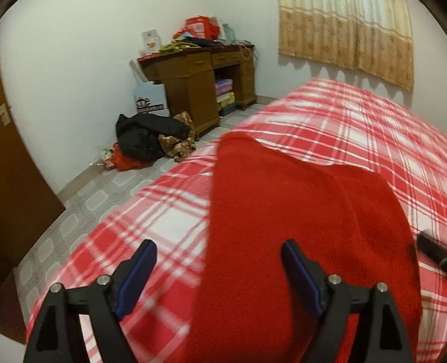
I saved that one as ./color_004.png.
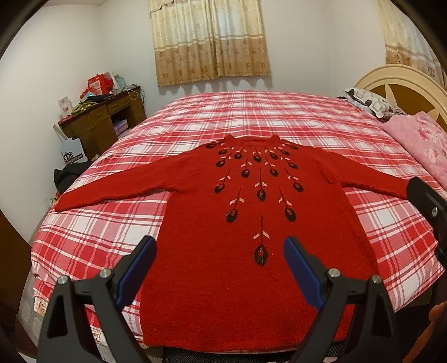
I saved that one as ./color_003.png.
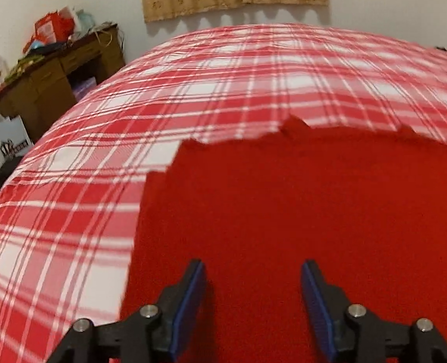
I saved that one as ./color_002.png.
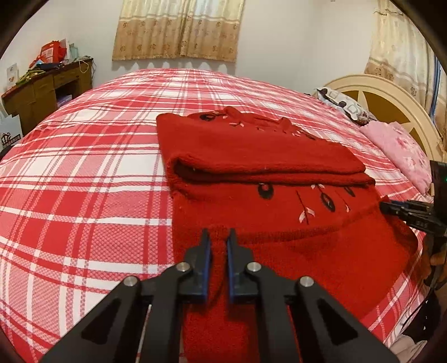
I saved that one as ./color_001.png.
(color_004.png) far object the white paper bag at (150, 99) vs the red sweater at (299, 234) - the white paper bag
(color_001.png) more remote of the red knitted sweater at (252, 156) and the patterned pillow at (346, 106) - the patterned pillow
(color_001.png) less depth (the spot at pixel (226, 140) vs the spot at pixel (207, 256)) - the spot at pixel (207, 256)
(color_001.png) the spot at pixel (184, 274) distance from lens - 72 mm
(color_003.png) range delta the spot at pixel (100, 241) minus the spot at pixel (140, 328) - 104 mm
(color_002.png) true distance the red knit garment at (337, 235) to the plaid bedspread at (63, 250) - 220 mm
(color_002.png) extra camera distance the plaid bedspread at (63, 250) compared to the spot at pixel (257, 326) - 73 mm
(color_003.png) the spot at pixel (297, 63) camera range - 1677 mm
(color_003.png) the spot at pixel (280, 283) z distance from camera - 176 mm
